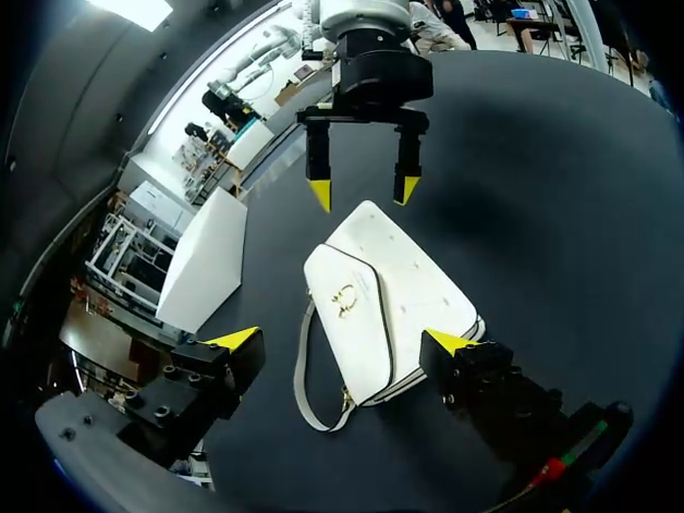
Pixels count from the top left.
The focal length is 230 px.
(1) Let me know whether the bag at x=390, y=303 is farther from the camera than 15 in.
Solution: No
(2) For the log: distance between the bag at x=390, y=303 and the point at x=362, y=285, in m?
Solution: Around 0.036 m
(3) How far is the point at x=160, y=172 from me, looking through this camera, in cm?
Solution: Around 399.9 cm
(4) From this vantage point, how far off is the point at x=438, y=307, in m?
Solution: Around 0.167 m
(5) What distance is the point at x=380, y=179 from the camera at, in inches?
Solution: Around 15.4 in
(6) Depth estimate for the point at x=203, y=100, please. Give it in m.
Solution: Around 3.045 m
